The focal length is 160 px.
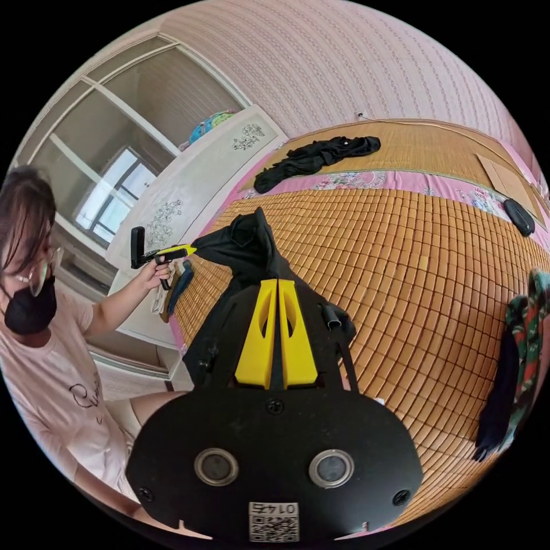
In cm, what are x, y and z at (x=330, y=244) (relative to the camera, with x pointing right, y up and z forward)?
(17.5, 10.7, 47.0)

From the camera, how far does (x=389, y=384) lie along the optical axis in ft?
0.750

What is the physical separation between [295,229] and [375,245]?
0.305 m

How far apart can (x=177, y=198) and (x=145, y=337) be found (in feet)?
4.404

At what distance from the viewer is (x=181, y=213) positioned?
3.572 feet

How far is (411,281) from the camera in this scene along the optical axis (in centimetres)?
29.2

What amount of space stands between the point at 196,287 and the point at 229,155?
1.213 metres

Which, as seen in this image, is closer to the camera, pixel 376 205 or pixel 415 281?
pixel 415 281

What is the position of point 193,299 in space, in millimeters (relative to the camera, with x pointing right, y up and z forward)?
(-432, -105, 787)

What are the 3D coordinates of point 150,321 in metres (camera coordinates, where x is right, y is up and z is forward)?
(-1.191, -0.406, 1.246)

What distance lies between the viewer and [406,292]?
11.44 inches

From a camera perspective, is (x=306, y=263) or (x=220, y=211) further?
(x=220, y=211)

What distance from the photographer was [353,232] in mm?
443

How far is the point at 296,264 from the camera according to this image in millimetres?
508

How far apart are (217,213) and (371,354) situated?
1.359 meters

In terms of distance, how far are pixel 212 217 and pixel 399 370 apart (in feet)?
4.753

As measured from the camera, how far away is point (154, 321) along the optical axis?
126.7 centimetres

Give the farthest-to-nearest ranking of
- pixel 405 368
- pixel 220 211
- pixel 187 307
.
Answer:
pixel 220 211 > pixel 187 307 > pixel 405 368

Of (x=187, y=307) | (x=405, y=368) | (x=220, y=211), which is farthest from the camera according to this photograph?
(x=220, y=211)

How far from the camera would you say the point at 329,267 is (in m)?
0.437

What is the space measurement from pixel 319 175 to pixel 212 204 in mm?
917

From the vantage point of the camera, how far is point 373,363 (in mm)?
269

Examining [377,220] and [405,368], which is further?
[377,220]
